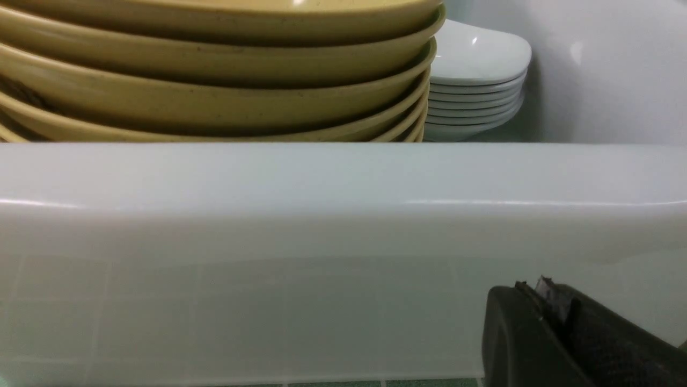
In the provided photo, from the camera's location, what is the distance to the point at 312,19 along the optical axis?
14.6cm

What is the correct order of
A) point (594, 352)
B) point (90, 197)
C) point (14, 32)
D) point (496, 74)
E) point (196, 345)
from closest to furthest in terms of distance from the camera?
point (594, 352) < point (90, 197) < point (14, 32) < point (196, 345) < point (496, 74)

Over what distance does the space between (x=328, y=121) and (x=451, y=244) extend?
0.07 m

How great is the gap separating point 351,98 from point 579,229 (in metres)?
0.09

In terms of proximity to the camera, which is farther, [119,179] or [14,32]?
[14,32]

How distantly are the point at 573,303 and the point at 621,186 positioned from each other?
42 mm

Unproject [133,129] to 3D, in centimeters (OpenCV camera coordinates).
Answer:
(-6.9, -2.3, 15.8)

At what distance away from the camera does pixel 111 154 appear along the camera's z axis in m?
0.12

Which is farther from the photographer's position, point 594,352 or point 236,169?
point 236,169

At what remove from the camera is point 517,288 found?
0.11 m

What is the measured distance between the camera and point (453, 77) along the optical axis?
34.3cm

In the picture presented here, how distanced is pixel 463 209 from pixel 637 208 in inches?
1.80

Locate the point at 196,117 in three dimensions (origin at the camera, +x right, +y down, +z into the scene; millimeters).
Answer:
(-48, -26, 156)

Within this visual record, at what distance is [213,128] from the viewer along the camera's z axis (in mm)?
160

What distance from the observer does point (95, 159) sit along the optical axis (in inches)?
4.86

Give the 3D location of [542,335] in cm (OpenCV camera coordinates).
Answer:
(3.8, 2.6, 9.5)

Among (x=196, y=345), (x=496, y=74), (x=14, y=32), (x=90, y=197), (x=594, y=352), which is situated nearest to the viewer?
(x=594, y=352)

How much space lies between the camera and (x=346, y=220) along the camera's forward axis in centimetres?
11.7

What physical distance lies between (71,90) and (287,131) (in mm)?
67

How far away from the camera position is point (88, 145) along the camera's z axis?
0.13 m

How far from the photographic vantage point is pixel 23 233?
112mm

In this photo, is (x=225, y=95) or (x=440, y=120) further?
(x=440, y=120)

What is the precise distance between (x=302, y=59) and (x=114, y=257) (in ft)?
0.26
